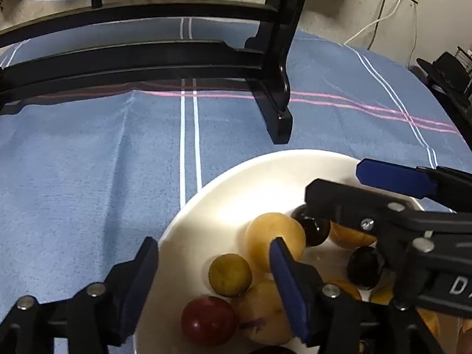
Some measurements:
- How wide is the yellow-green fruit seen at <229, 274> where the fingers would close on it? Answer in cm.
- 2.5cm
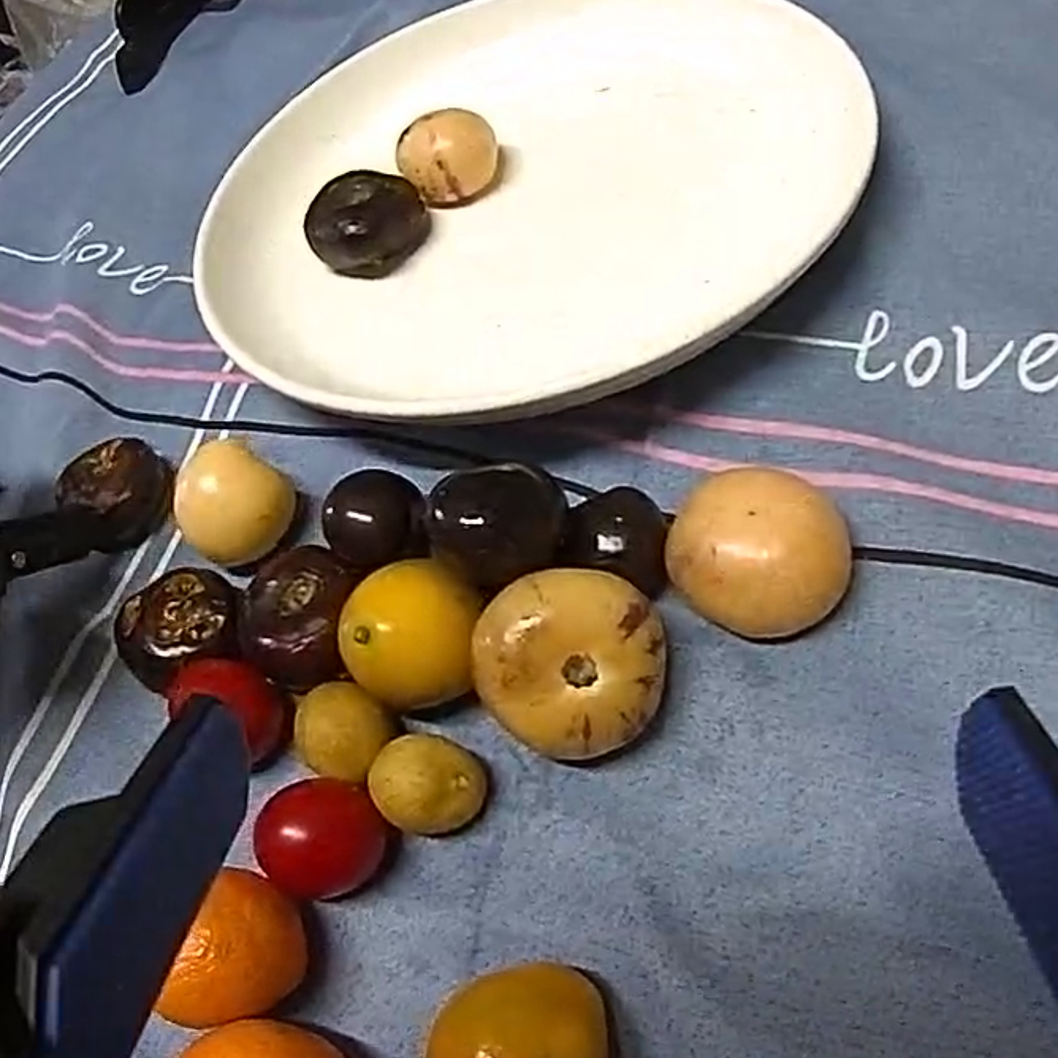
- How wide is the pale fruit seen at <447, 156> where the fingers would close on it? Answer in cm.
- 3.7cm
